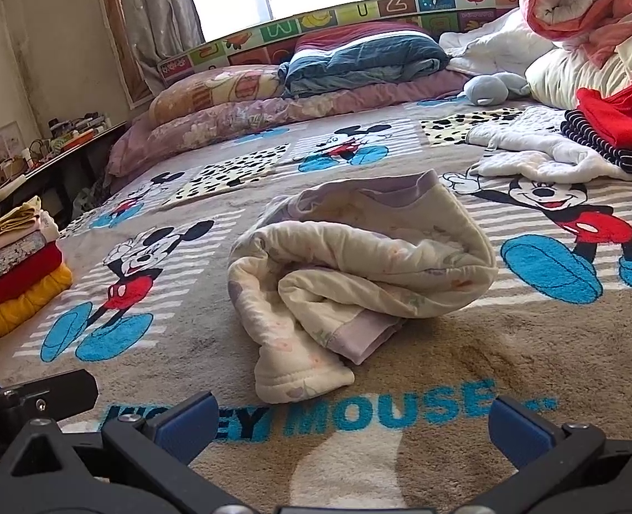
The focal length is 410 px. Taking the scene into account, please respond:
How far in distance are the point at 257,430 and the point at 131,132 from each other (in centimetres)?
168.2

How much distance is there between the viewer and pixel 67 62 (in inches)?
72.06

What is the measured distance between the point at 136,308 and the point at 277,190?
343 mm

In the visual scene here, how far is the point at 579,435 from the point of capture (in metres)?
0.07

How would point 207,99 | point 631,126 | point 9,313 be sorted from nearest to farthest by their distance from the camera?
point 631,126, point 9,313, point 207,99

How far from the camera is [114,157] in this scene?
1.61 meters

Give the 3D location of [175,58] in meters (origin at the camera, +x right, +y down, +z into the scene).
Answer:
(-0.676, -0.945, 1.721)

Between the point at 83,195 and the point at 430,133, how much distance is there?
1.81 m

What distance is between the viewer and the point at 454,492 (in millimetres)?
197

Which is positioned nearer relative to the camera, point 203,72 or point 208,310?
point 208,310

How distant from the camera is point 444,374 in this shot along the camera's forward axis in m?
0.27

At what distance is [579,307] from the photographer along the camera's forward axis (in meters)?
0.29

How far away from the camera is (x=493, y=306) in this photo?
32.1 cm

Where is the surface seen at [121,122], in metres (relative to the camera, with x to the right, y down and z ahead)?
(-1.057, -0.744, 1.978)

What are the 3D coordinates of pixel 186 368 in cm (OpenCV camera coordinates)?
(-12.2, 10.0, 35.9)

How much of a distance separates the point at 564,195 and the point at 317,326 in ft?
1.27

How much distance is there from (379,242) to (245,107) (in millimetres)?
1262

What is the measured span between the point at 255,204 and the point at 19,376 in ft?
1.50

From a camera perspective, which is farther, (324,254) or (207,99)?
(207,99)

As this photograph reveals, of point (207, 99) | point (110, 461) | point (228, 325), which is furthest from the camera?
point (207, 99)

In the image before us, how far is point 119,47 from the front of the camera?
1758mm

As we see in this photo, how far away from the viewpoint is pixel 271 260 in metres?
0.33

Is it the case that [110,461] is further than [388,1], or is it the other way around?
[388,1]
